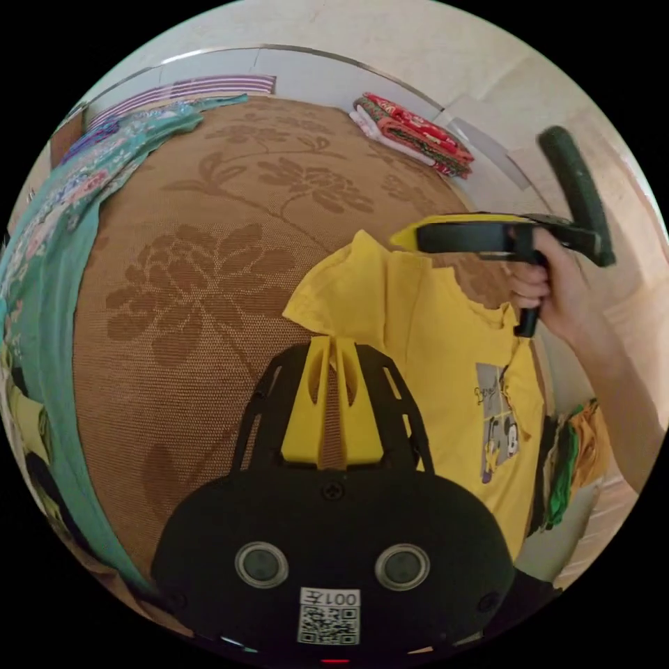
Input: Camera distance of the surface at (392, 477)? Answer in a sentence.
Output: The camera sees the surface at (392, 477) at a depth of 5.0 cm.
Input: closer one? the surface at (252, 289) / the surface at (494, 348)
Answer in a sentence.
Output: In the depth comparison of the surface at (252, 289) and the surface at (494, 348), the closer one is the surface at (252, 289).
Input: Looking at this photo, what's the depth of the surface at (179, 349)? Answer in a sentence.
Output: Judging by eye, the surface at (179, 349) is 14.1 cm from the camera.
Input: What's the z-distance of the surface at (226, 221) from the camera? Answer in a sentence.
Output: The camera sees the surface at (226, 221) at a depth of 19.5 cm.
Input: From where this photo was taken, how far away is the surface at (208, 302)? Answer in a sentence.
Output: The distance from the camera to the surface at (208, 302) is 16.3 cm.
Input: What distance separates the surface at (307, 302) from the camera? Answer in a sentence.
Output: In this image, the depth of the surface at (307, 302) is roughly 20.0 cm.
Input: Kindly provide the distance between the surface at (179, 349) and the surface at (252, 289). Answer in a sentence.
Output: Between the surface at (179, 349) and the surface at (252, 289), the distance is 9.2 cm.
